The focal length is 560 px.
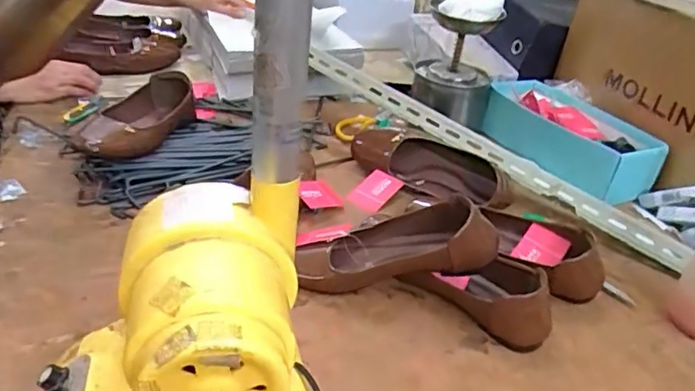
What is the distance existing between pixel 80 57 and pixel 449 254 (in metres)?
0.790

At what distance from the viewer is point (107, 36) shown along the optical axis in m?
1.122

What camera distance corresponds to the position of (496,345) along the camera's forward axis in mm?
592

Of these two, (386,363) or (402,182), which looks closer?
(386,363)

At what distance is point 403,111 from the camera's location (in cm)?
89.0

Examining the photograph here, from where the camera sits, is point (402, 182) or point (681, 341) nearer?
point (681, 341)

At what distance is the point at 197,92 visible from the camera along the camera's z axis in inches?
40.59

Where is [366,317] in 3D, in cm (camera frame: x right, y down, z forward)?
(2.1, 13.3, 61.0)

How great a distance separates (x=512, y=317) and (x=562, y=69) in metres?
0.677

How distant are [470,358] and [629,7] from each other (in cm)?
69.0

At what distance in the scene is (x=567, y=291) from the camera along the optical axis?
637 millimetres

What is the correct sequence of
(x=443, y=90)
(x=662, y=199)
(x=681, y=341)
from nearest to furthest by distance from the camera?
(x=681, y=341)
(x=662, y=199)
(x=443, y=90)

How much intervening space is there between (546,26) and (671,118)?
27.3 centimetres

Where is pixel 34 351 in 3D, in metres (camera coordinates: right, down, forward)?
(-0.292, 0.146, 0.522)

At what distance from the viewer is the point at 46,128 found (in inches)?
33.62

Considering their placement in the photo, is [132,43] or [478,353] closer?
[478,353]

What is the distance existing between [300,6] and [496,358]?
419mm

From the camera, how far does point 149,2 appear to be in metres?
1.199

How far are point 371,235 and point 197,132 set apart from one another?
0.377 meters

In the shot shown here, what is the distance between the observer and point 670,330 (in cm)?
63.7

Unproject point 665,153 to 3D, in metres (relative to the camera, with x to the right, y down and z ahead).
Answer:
(0.480, -0.063, 0.843)

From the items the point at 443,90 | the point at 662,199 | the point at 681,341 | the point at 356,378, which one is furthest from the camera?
the point at 443,90

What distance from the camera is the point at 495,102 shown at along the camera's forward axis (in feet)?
3.193
